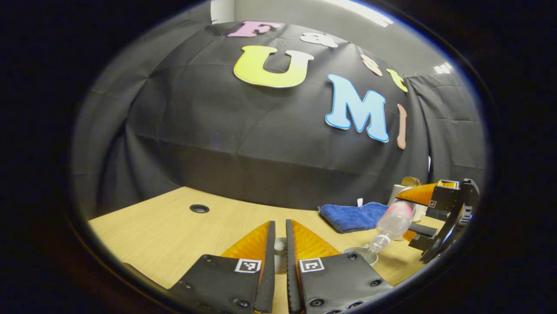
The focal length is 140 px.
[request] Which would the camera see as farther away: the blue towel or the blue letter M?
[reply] the blue letter M
